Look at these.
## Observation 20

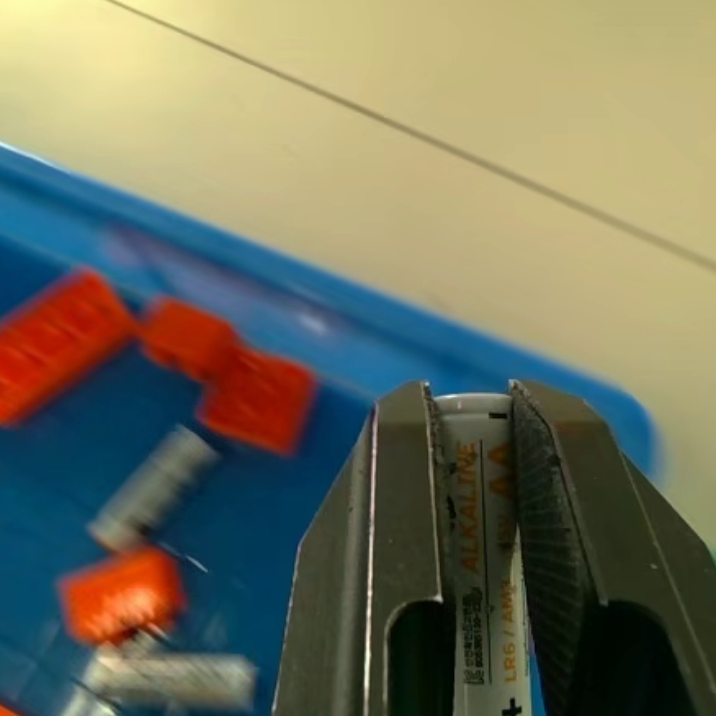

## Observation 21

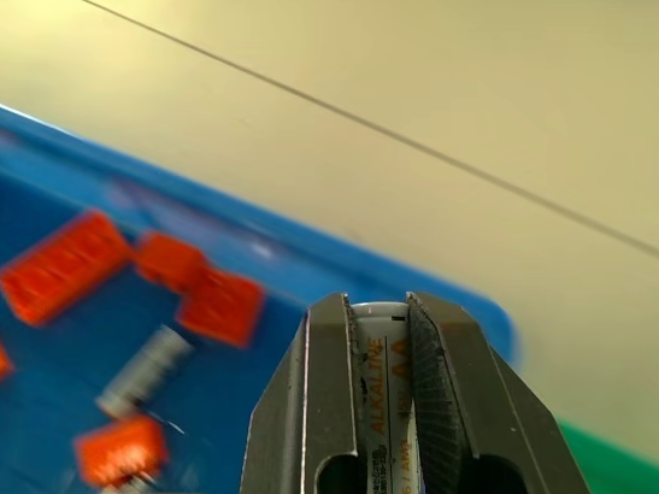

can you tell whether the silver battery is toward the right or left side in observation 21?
Left.
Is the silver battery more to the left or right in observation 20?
Left.
